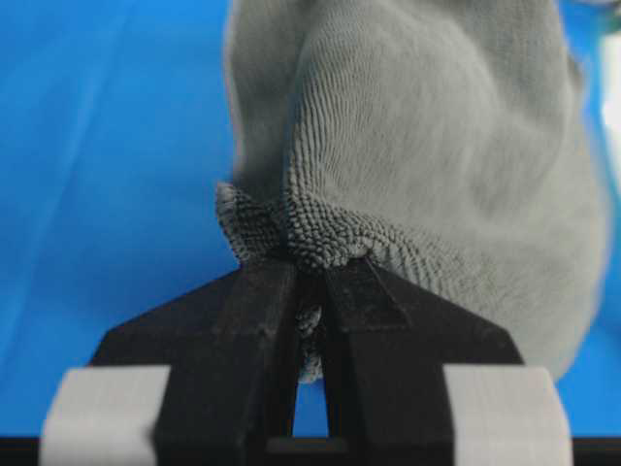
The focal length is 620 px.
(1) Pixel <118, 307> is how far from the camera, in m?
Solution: 0.479
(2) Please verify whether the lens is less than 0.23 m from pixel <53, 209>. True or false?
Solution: False.
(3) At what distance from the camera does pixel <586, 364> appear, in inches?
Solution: 20.8
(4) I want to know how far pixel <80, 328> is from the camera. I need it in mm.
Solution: 467
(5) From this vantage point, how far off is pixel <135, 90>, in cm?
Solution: 57.1
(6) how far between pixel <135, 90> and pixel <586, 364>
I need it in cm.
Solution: 47.0
